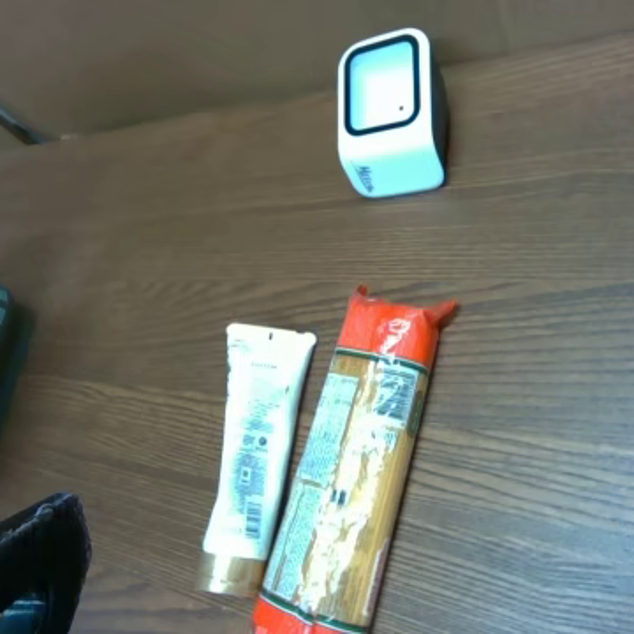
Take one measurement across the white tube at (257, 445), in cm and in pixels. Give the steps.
Physical size ≈ 20.2 cm
Endpoints: (240, 593), (272, 328)
Size in the image = sqrt((272 - 240)^2 + (593 - 328)^2) = 267 px
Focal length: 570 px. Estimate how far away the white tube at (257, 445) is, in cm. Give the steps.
Distance = focal length * physical size / size in the image = 570 * 20.2 / 267 = 43.1 cm
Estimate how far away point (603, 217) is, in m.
0.44
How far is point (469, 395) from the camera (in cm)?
42.6
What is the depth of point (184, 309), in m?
0.60
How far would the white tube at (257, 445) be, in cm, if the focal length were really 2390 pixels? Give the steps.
Distance = focal length * physical size / size in the image = 2390 * 20.2 / 267 = 180.8 cm
